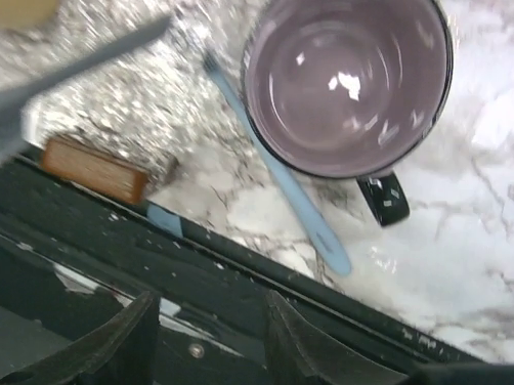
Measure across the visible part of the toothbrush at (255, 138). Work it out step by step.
True span ≈ 17.9 cm
Endpoints: (203, 59), (347, 274)
Apparent span = √((347 − 203)² + (274 − 59)²) = 259 px
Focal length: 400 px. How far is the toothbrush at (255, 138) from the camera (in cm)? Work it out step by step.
Depth = focal length × true span / apparent span = 400 × 17.9 / 259 = 27.6 cm
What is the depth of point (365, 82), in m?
0.246
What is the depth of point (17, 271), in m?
0.327
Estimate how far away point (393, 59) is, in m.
0.218
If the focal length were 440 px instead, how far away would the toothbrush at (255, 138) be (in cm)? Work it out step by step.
Depth = focal length × true span / apparent span = 440 × 17.9 / 259 = 30.4 cm
